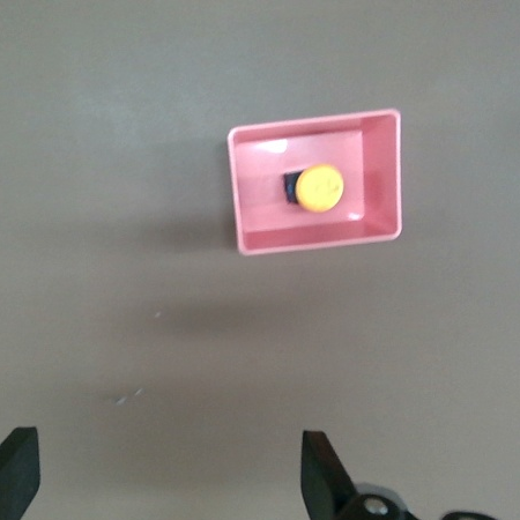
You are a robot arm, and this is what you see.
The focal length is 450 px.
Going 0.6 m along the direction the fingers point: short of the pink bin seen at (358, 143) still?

no

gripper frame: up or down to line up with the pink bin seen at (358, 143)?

up

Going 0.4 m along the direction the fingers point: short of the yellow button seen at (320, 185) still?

no

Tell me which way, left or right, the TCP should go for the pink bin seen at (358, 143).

right

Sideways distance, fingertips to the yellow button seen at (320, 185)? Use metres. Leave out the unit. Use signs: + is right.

0.11

